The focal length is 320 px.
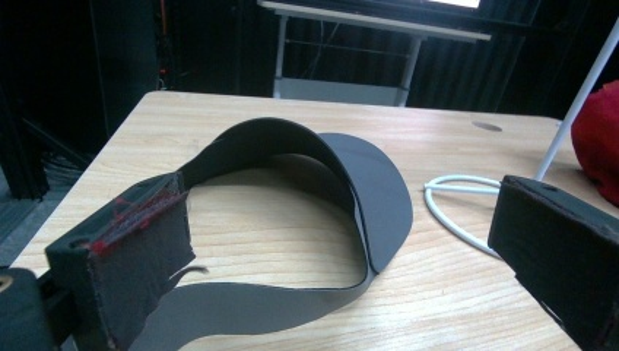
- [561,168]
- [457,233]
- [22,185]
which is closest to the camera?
[457,233]

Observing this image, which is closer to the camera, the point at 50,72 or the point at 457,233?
the point at 457,233

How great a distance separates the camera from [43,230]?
0.191 meters

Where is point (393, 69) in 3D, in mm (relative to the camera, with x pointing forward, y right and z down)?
(2136, 565, -719)

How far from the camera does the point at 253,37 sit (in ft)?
5.502

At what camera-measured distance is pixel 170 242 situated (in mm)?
78

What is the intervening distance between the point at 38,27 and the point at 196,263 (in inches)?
50.30

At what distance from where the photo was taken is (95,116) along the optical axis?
122.0cm

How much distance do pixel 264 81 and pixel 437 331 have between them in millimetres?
1766

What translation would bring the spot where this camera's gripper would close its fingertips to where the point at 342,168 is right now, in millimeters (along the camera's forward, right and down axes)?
(71, 9, -12)

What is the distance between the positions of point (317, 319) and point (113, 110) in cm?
146.1

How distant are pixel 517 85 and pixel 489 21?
37.6cm

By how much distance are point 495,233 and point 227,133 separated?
0.584 feet

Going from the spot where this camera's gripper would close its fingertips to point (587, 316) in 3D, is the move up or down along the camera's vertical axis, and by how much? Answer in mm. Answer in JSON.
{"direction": "down", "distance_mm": 22}

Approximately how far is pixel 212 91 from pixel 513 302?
5.854 feet

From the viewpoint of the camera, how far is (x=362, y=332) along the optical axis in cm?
15.8

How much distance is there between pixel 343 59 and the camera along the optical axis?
6.646ft

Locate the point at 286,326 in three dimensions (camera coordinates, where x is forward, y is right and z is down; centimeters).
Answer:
(15.4, -1.1, 7.3)

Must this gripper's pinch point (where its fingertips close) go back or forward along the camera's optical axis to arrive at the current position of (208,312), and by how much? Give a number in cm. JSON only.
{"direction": "forward", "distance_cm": 2.9}

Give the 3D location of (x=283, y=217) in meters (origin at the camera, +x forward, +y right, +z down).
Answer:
(0.234, -0.019, 0.030)

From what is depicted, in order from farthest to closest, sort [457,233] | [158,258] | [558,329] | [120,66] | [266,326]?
1. [120,66]
2. [457,233]
3. [558,329]
4. [266,326]
5. [158,258]

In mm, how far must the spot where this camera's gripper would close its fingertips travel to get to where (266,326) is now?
80

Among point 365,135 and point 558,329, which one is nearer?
point 558,329

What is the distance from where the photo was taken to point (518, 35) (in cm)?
130.5

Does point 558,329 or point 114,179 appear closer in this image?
point 558,329

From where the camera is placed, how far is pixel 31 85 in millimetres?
1090

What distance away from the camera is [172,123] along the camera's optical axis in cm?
37.3
